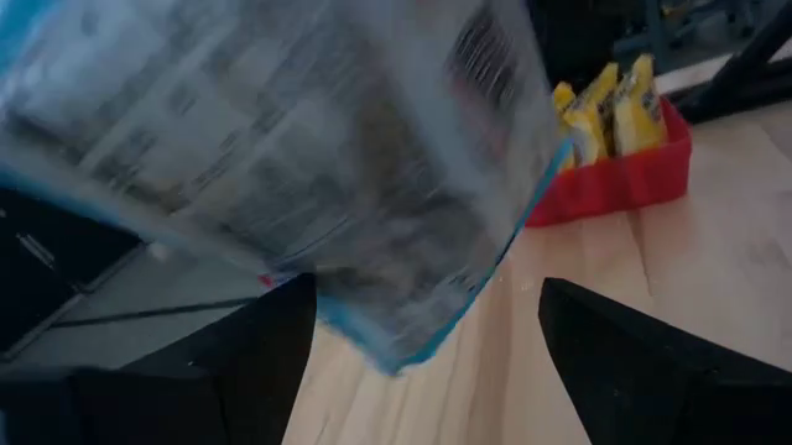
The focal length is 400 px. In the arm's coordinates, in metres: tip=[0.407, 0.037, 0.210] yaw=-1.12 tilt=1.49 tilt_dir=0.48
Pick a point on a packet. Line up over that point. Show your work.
Packet: pixel (639, 125)
Spot straight below the gripper: below the image
Gap right in the image: about 0.206 m
Gap up in the image: about 0.315 m
Image right, in the arm's axes = (cos(yaw), sin(yaw)) = (cos(-1.12), sin(-1.12)) = (0.436, -0.900)
Image up, in the arm's axes = (-sin(yaw), cos(yaw)) = (0.900, 0.436)
Move = gap right * image right + gap up * image up = 0.206 * (0.436, -0.900) + 0.315 * (0.900, 0.436) = (0.373, -0.048) m
Target = tip + move = (0.407, 0.037) + (0.373, -0.048) = (0.780, -0.011) m
Length of the move = sqrt(0.373^2 + (-0.048)^2) = 0.376 m
Already lined up (within 0.02 m)? 0.376 >= 0.02, so no
